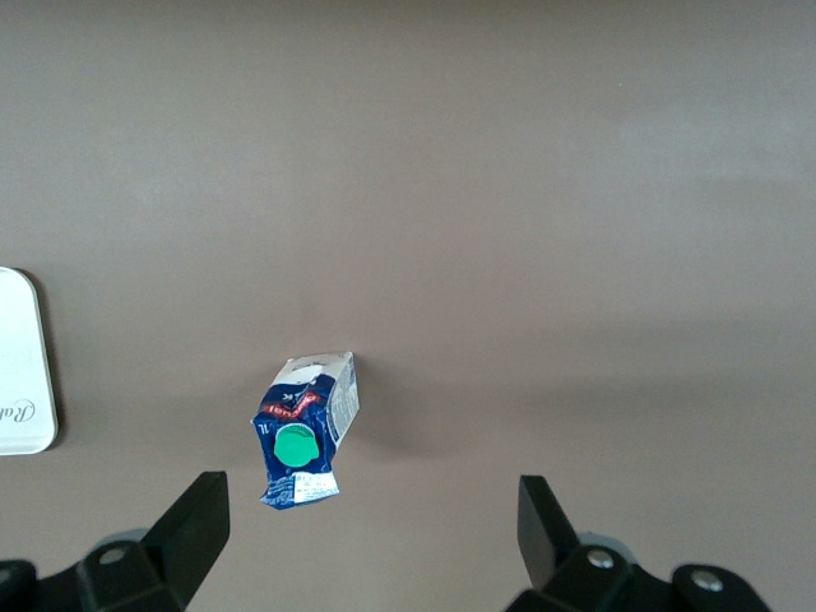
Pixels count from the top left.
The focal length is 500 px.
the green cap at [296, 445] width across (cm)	3.5
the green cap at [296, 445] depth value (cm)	38.1
